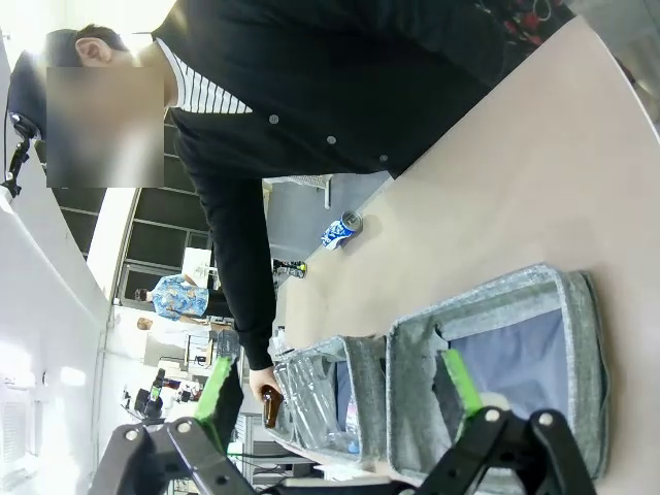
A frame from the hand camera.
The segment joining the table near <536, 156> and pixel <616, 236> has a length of 6 in.
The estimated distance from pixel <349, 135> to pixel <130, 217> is 241 in.
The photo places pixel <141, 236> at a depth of 228 in.
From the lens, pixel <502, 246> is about 18 in away.
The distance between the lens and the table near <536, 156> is 16 in.
